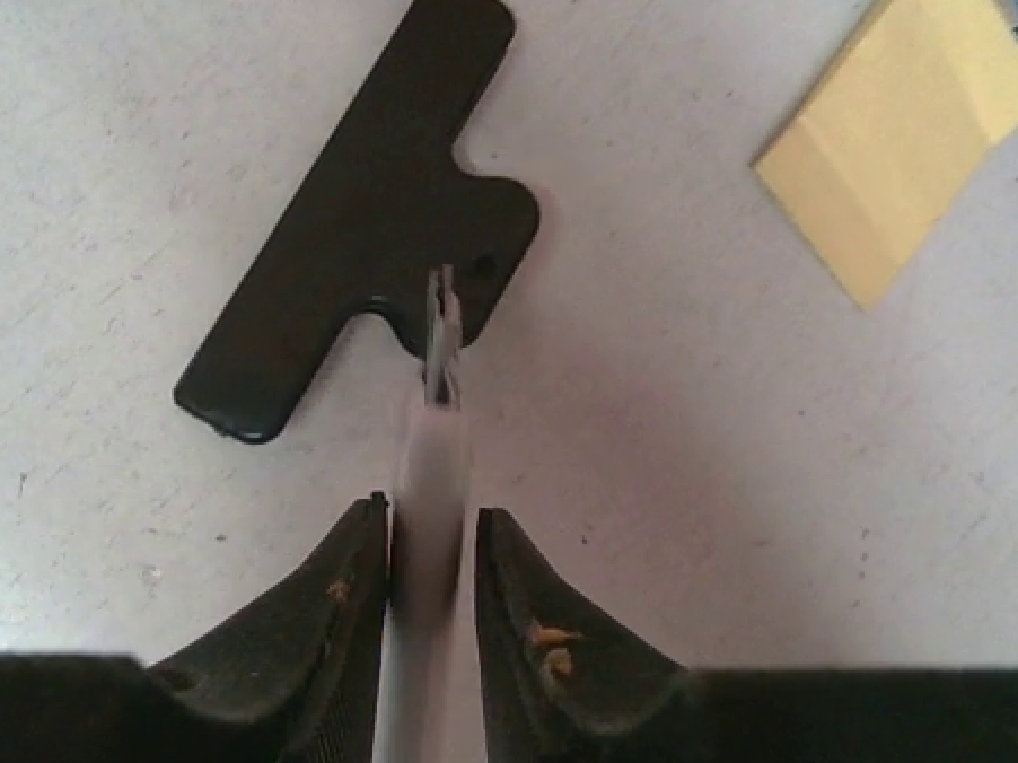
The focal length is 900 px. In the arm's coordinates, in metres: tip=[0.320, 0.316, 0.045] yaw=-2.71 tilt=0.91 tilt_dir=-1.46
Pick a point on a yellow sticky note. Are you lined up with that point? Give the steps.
Yellow sticky note: at (933, 80)
Spot straight below the gripper: (432, 522)
Error right in the image ≈ 0.141 m
Error up in the image ≈ 0.101 m
Image right, in the arm's axes = (cos(yaw), sin(yaw)) = (cos(-2.71), sin(-2.71)) = (-0.908, -0.418)
Image up, in the arm's axes = (-sin(yaw), cos(yaw)) = (0.418, -0.908)
Move = error right · image right + error up · image up = 0.141 · (-0.908, -0.418) + 0.101 · (0.418, -0.908) = (-0.086, -0.151) m
Target = tip + move = (0.320, 0.316) + (-0.086, -0.151) = (0.234, 0.165) m
Length of the move = √((-0.086)² + (-0.151)²) = 0.174 m
Lined up (within 0.02 m)? 0.174 ≥ 0.02, so no
